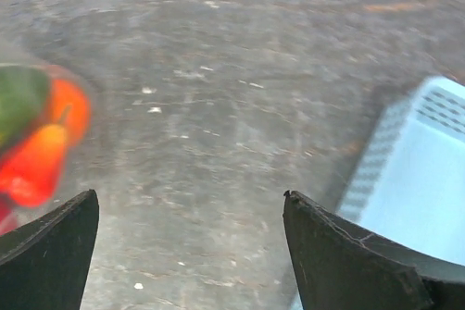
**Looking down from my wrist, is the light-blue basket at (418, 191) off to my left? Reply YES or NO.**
NO.

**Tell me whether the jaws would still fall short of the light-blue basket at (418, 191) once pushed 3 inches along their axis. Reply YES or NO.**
YES.

